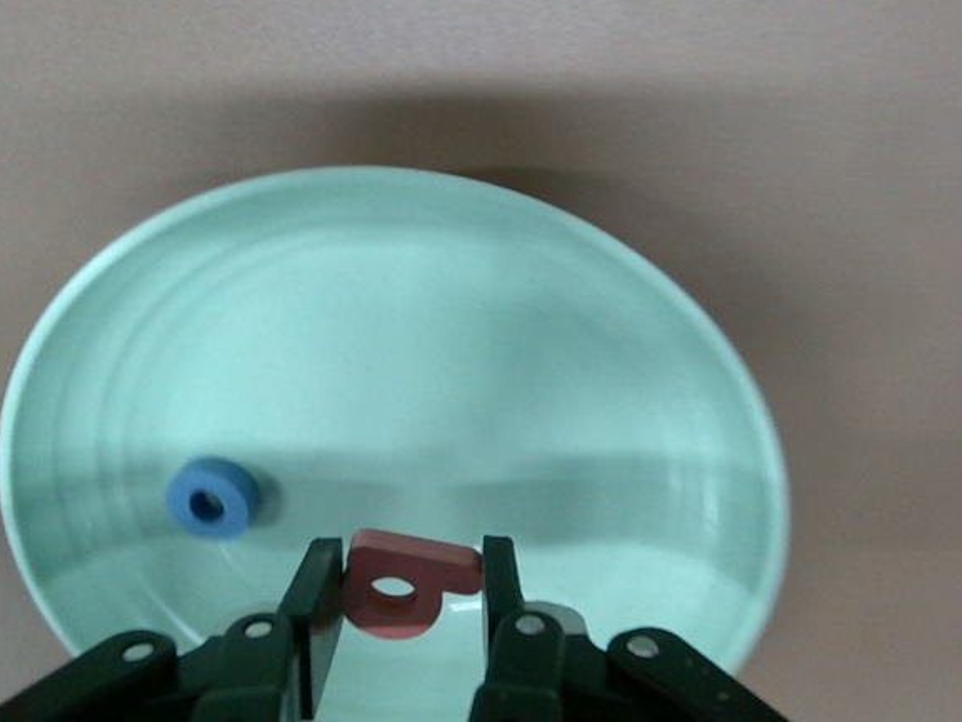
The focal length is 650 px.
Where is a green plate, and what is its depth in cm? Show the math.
Location: (432, 355)
Edge pixels: (6, 403), (771, 423)
Size in pixels = √((771 - 6)² + (423 - 403)²) = 765 px
Physical size ≈ 17.8 cm
Depth = focal length × physical size / size in pixels = 650 × 17.8 / 765 = 15.1 cm
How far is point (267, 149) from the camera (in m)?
0.15
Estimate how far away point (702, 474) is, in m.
0.17
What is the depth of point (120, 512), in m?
0.19
